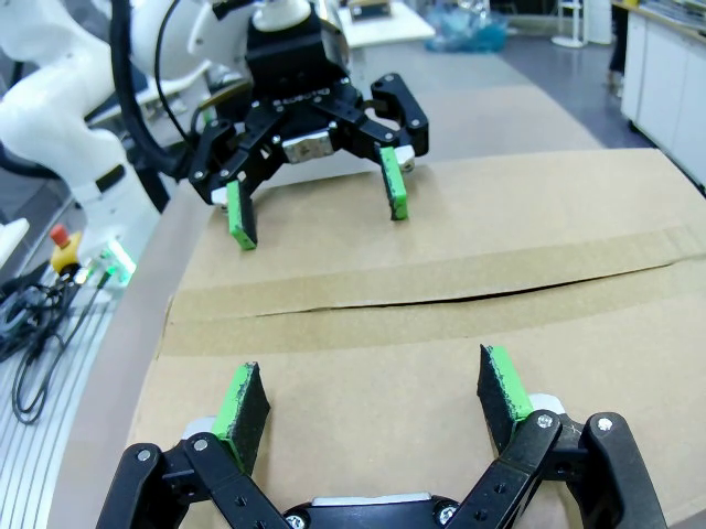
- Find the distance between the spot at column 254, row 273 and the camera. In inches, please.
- Close to 8.4 inches.
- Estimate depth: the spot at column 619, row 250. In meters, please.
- About 0.171 meters from the camera.
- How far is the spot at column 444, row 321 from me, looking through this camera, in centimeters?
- It's roughly 17.2 centimeters from the lens.
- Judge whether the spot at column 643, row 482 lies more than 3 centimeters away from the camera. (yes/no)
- Yes.
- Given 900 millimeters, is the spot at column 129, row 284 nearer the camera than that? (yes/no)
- Yes.
